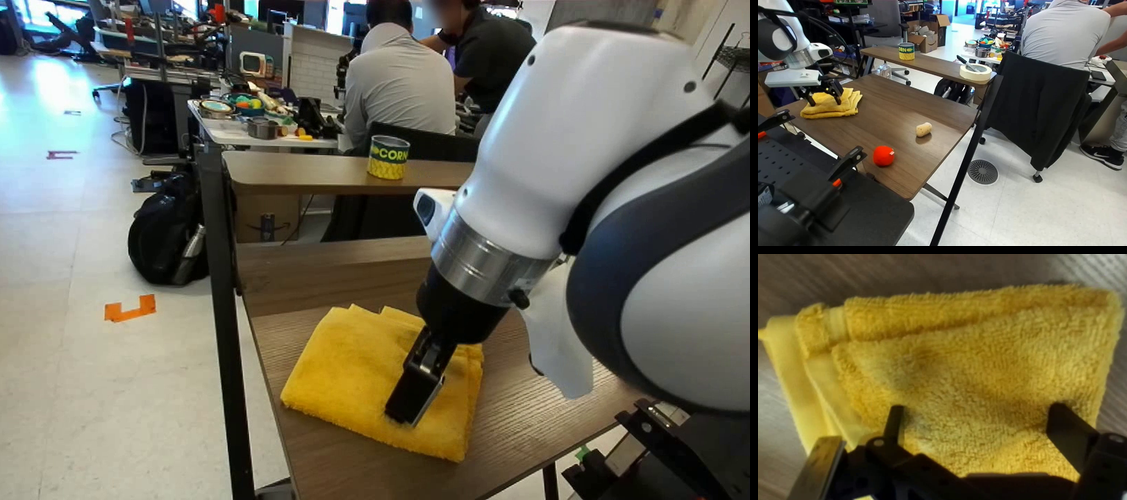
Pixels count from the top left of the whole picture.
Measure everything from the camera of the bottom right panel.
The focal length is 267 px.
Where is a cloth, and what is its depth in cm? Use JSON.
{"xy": [982, 370], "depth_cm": 14.6}
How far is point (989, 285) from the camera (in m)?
0.14
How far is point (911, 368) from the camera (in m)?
0.15
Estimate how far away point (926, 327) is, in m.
0.14
